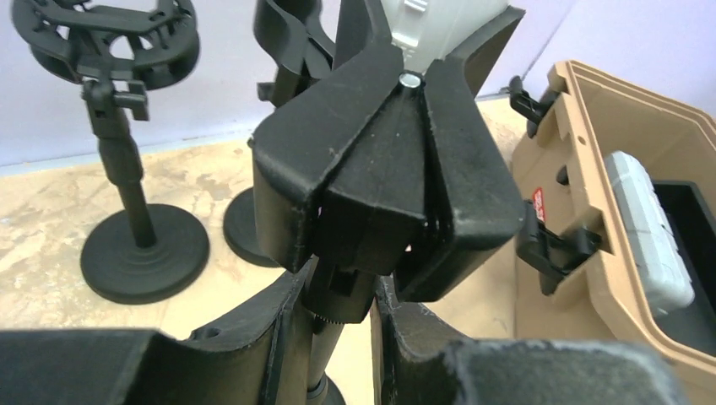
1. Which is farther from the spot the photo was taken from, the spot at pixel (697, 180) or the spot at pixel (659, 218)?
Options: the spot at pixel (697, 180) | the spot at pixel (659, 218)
the spot at pixel (697, 180)
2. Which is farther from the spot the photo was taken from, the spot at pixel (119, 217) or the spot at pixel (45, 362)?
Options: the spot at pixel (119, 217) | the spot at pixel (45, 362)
the spot at pixel (119, 217)
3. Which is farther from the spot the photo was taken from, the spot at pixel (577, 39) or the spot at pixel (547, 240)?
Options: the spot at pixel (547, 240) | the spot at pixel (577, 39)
the spot at pixel (577, 39)
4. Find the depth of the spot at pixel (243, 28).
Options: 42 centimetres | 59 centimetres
42 centimetres
